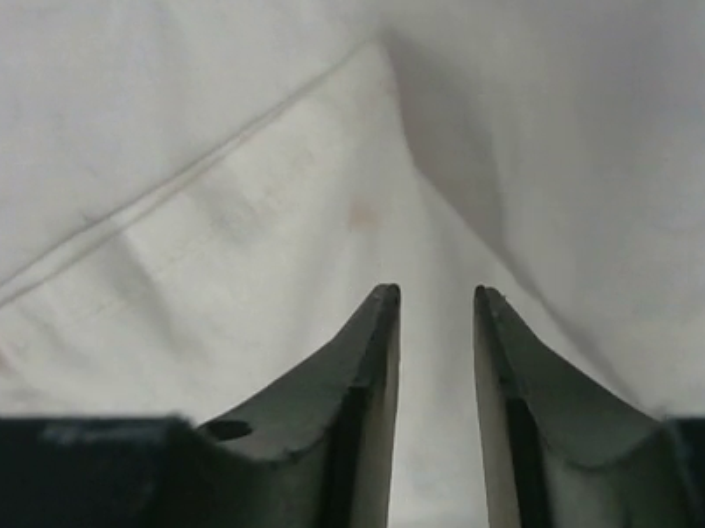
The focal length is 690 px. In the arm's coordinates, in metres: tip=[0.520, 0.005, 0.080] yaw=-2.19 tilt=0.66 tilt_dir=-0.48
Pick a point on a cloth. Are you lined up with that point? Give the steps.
Cloth: at (238, 58)
Where the gripper would land if lowered straight down: (459, 235)
Gap right in the image ~ -0.064 m
Gap up in the image ~ 0.054 m
Image right, in the arm's axes = (cos(yaw), sin(yaw)) = (cos(-2.19), sin(-2.19)) = (-0.580, -0.814)
Image up, in the arm's axes = (-sin(yaw), cos(yaw)) = (0.814, -0.580)
Move = gap right * image right + gap up * image up = -0.064 * (-0.580, -0.814) + 0.054 * (0.814, -0.580) = (0.081, 0.021) m
Target = tip + move = (0.520, 0.005) + (0.081, 0.021) = (0.601, 0.026) m
Distance to move = sqrt(0.081**2 + 0.021**2) = 0.084 m
Lined up (within 0.02 m)? 0.084 >= 0.02, so no
